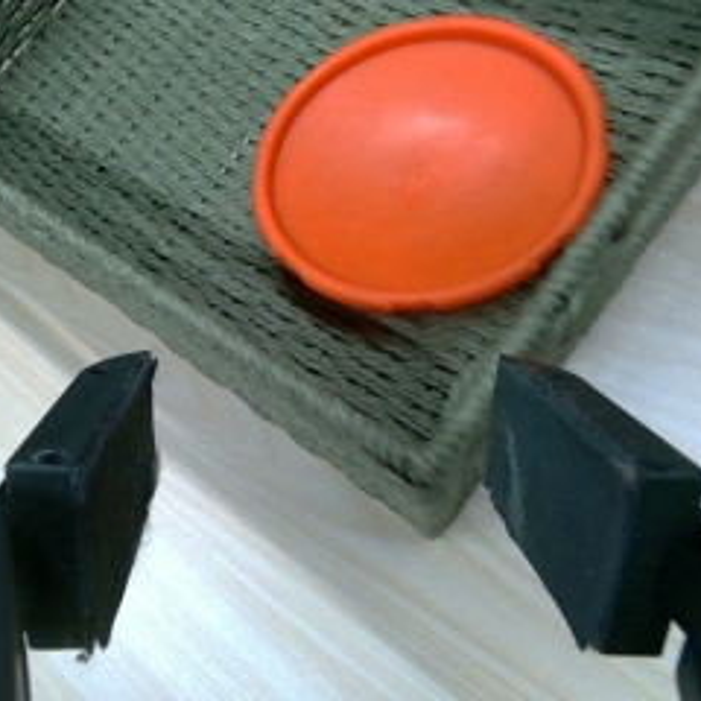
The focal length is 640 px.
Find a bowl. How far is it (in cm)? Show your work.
Position in the image: (430, 162)
Edges: (255, 163), (606, 163)
Span in the image = 606 - 255 = 351 px
Actual span: about 14.7 cm
Distance from the camera = focal length * actual span / span in the image = 640 * 14.7 / 351 = 26.8 cm
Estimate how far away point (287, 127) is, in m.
0.303
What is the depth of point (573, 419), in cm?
7.9
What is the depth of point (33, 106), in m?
0.396
